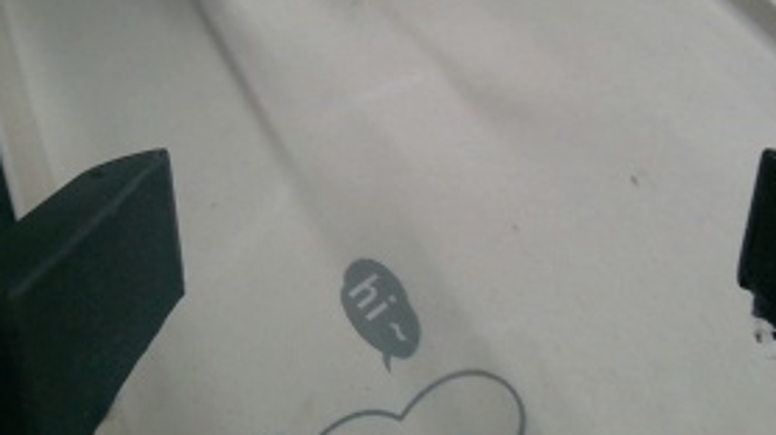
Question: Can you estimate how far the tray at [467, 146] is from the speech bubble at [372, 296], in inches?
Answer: approximately 2.4 inches

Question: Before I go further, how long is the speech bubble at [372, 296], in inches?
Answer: approximately 1.2 inches

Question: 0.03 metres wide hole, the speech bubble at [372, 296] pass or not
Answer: yes

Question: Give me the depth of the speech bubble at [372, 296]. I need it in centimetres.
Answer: approximately 18.2 centimetres

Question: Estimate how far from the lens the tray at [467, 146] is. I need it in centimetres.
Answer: approximately 20.8 centimetres

